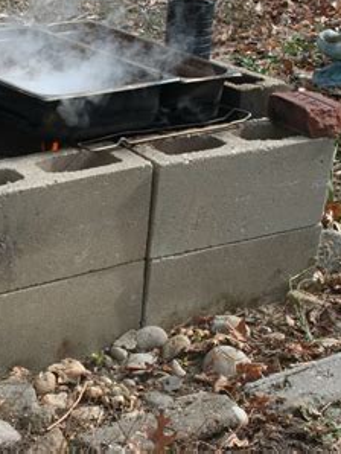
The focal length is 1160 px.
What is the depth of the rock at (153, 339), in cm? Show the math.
Endpoints: (135, 338), (167, 338)
Physical span ≈ 11.2 cm
Span in the image = 167 - 135 = 32 px
Distance from the camera = focal length * physical span / span in the image = 1160 * 11.2 / 32 = 406.0 cm
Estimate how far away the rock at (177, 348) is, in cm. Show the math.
Endpoints: (161, 354), (189, 338)
Physical span ≈ 11.1 cm
Span in the image = sqrt((189 - 161)^2 + (354 - 338)^2) = 32 px
Distance from the camera = focal length * physical span / span in the image = 1160 * 11.1 / 32 = 402.4 cm
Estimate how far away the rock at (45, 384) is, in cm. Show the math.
Endpoints: (45, 371), (45, 394)
Physical span ≈ 7.5 cm
Span in the image = 394 - 371 = 23 px
Distance from the camera = focal length * physical span / span in the image = 1160 * 7.5 / 23 = 378.3 cm
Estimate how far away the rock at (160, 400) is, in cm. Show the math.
Endpoints: (143, 396), (172, 405)
Physical span ≈ 9.6 cm
Span in the image = sqrt((172 - 143)^2 + (405 - 396)^2) = 30 px
Distance from the camera = focal length * physical span / span in the image = 1160 * 9.6 / 30 = 371.2 cm
